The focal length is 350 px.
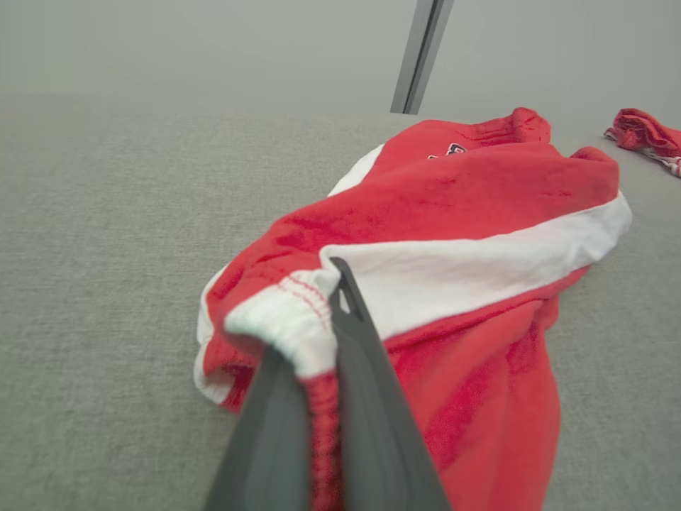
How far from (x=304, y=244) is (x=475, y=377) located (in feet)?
0.331

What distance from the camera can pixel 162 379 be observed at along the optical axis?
0.486 ft

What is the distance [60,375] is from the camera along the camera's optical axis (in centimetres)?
14.3

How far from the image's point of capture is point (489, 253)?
0.181 meters

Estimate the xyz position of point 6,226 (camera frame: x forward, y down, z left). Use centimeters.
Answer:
(19.6, -1.7, 19.9)

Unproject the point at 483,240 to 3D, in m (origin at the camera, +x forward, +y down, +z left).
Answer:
(0.192, -0.008, -0.078)

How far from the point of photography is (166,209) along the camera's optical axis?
0.728ft

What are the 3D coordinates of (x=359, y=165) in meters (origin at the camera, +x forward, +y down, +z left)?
(0.274, -0.071, -0.015)

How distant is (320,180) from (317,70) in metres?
0.489

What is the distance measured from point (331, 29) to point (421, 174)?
1.802 feet

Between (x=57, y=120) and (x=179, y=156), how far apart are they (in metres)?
0.143

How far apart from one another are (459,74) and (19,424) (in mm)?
805

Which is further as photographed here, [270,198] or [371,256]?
[270,198]

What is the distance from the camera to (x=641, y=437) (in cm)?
16.5

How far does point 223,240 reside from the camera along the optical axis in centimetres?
20.9

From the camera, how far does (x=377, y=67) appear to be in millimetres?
666

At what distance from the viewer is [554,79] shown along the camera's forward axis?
0.723 meters

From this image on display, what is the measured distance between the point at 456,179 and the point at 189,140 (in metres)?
0.228

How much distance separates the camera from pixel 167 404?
14.2 cm

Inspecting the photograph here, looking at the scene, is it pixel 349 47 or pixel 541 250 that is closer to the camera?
pixel 541 250

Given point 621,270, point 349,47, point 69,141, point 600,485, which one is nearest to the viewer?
point 600,485

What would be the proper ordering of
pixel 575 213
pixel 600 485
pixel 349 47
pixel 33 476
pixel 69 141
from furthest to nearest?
pixel 349 47, pixel 69 141, pixel 575 213, pixel 600 485, pixel 33 476

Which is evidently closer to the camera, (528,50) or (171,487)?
(171,487)
